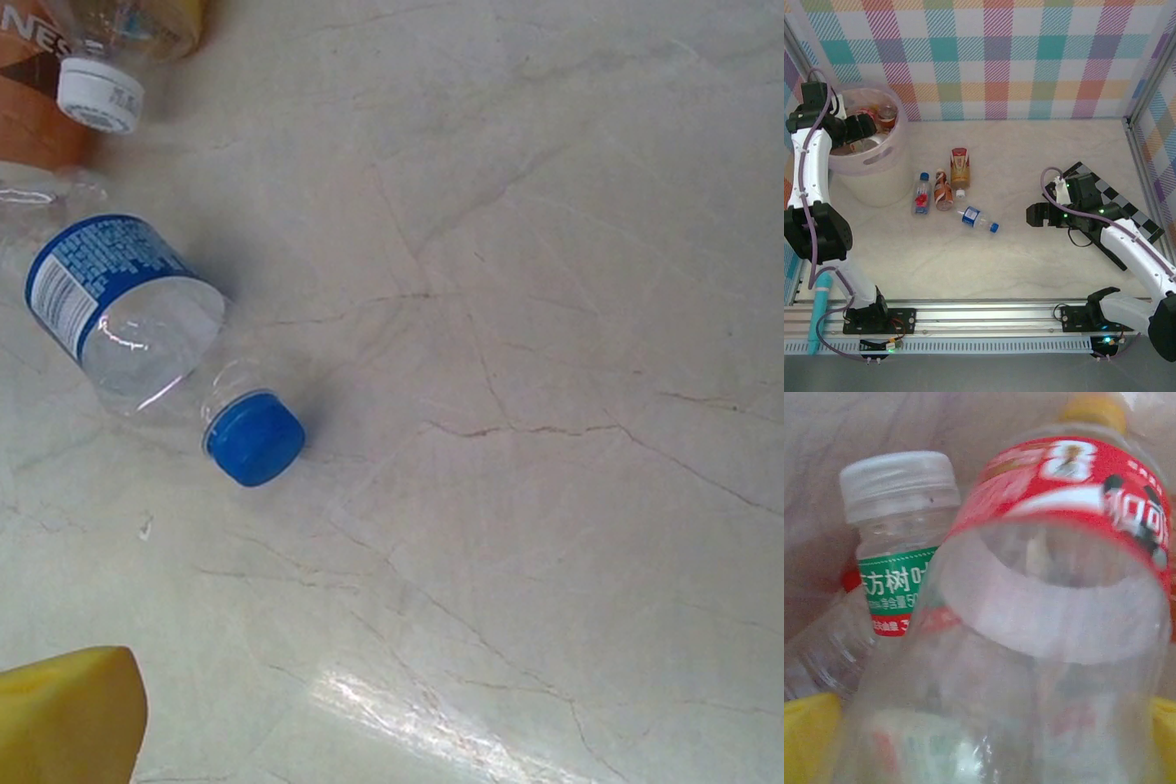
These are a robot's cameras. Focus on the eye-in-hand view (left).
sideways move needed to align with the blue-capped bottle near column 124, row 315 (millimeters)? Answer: Left 117 millimeters.
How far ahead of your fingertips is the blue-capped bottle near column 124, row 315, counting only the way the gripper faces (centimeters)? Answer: ~15.9 centimeters.
